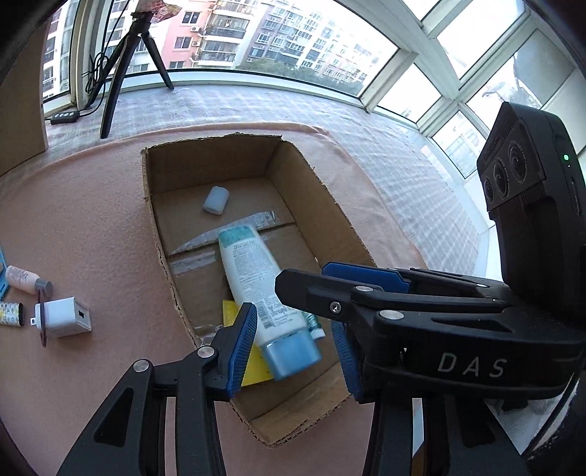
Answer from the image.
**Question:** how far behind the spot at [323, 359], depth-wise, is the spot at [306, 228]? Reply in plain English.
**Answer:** Depth difference is 5.7 cm.

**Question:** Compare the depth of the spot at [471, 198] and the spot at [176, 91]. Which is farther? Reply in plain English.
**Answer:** The spot at [471, 198] is farther.

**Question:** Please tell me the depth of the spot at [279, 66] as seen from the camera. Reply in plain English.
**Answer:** Looks like 45.0 cm.

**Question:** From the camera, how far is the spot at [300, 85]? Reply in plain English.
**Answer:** Roughly 52.2 cm.

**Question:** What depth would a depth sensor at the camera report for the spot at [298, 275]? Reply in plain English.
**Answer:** I'd estimate 11.0 cm.

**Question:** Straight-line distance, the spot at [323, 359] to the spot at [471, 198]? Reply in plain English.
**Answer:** About 141.8 cm apart.

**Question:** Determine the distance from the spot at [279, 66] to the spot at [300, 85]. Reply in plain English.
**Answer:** Around 9.1 cm.

